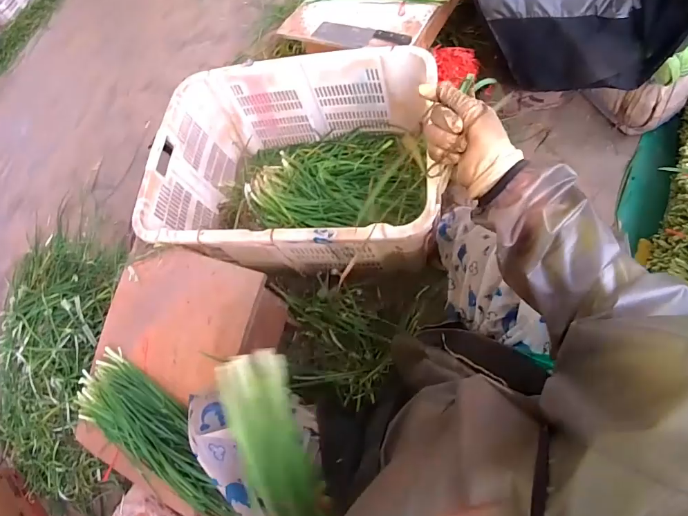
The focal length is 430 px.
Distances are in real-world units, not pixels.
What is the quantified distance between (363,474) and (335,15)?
1094 millimetres

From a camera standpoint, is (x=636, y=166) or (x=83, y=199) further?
(x=83, y=199)

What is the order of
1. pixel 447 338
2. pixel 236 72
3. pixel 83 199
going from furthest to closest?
pixel 83 199 > pixel 236 72 > pixel 447 338

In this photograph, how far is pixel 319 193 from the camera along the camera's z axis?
1.058m

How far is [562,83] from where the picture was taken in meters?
0.909

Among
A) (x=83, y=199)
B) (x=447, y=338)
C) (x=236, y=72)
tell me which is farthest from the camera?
(x=83, y=199)

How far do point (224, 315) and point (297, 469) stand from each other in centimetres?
43.0

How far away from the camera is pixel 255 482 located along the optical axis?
41.5cm

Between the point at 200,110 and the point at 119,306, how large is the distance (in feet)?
1.974

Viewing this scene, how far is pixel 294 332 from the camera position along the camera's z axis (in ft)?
3.577

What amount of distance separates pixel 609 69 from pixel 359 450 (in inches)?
38.29

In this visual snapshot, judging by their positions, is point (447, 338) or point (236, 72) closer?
point (447, 338)

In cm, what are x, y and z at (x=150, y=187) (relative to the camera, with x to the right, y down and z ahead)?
(-47.3, -16.0, 94.2)

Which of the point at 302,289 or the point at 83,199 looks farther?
the point at 83,199

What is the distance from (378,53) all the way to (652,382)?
90.1 centimetres

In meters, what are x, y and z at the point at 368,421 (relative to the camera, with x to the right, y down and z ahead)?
(0.031, 0.241, 0.592)

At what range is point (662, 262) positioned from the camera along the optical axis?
31.95 inches

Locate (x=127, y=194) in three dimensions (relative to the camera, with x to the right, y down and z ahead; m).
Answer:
(-0.810, -0.218, 1.422)

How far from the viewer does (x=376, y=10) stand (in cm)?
101.8

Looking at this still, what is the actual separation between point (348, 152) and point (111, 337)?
78.7cm

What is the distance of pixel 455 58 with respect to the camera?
3.159 ft

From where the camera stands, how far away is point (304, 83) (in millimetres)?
1029

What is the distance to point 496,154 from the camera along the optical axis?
374mm
